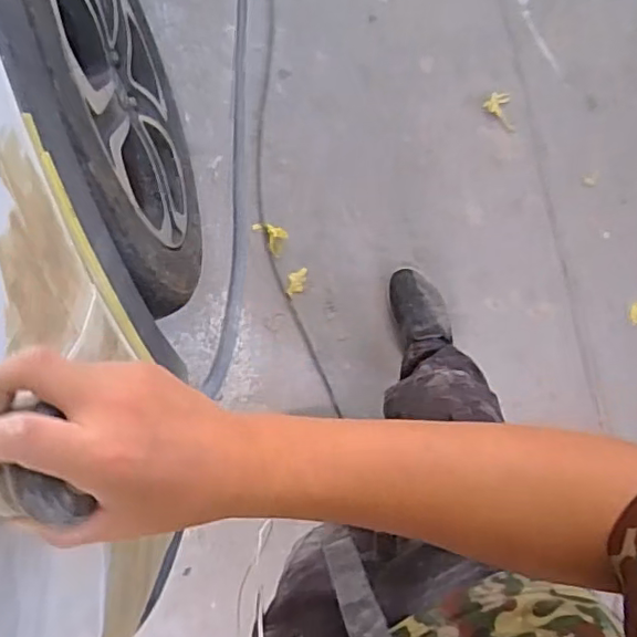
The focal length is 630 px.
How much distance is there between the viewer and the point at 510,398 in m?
1.236

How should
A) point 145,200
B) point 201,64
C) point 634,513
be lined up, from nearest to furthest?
point 634,513 → point 145,200 → point 201,64

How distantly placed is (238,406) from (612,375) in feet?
2.457

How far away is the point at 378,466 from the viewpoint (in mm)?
339

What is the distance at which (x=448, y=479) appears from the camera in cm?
33.1

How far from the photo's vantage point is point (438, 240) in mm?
1211

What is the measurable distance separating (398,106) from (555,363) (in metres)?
0.584

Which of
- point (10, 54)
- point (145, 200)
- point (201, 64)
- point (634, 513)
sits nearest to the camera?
point (634, 513)

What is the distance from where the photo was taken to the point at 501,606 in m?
0.480

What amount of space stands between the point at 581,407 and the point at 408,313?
0.416 meters

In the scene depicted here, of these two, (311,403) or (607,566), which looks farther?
(311,403)

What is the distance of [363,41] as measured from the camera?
118.7 cm

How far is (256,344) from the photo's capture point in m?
1.196

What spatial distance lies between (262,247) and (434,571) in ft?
2.441

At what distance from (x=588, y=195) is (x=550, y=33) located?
0.318 metres

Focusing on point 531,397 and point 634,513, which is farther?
point 531,397

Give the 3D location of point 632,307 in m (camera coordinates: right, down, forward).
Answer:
(0.625, -0.021, 1.261)

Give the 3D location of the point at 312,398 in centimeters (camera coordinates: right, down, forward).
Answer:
(-1.2, 15.8, 124.4)

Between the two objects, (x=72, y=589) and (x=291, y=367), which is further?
(x=291, y=367)

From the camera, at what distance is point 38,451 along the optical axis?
0.287 m

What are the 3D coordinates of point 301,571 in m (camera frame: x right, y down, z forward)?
(-0.021, 0.306, 0.765)

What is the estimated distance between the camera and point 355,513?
339 millimetres

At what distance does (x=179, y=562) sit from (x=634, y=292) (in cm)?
105.4
